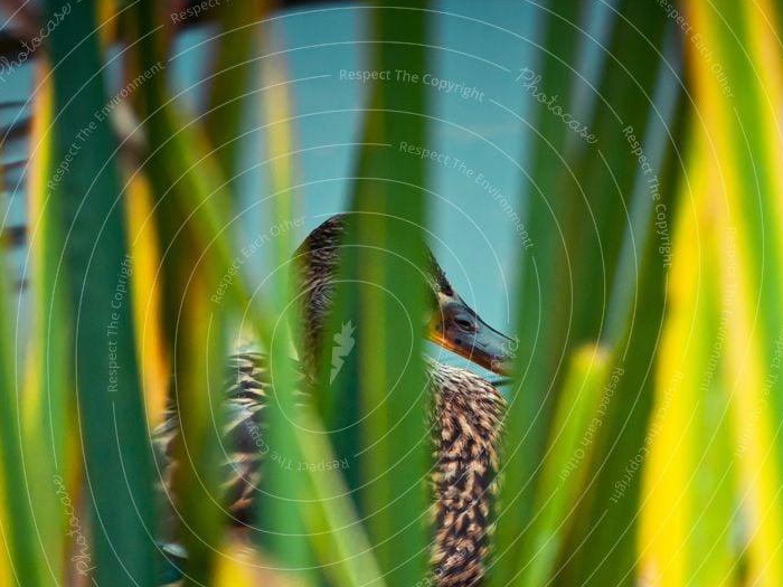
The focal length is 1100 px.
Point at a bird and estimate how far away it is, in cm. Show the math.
Position in the image: (445, 426)
Opposite edges: (298, 252), (486, 569)
Size in pixels = √((486 − 298)² + (569 − 252)²) = 369 px
Physical size ≈ 21.0 cm
Distance from the camera = focal length × physical size ÷ size in pixels = 1100 × 21.0 ÷ 369 = 62.6 cm
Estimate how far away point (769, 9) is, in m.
0.633
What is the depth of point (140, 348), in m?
0.624
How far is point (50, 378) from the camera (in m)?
0.623
